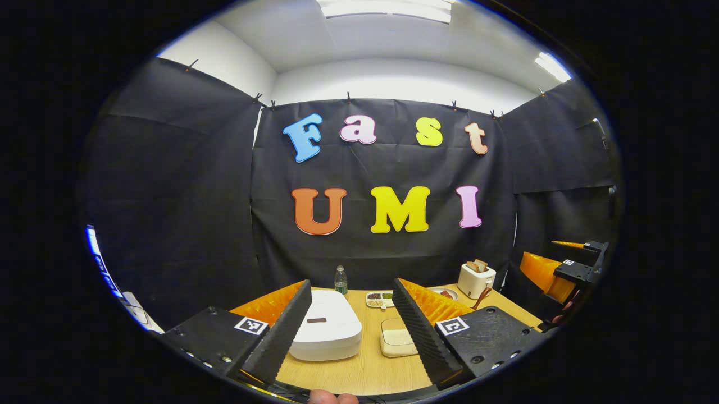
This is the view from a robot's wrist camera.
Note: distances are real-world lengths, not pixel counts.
The distance separating pixel x=287, y=202 and pixel x=224, y=215 is roughly 403 millimetres.
As far as I can tell, pixel x=297, y=168 is 1075 millimetres from the camera.
The actual distance between pixel x=297, y=168 and pixel x=501, y=152 is close to 1376 millimetres.
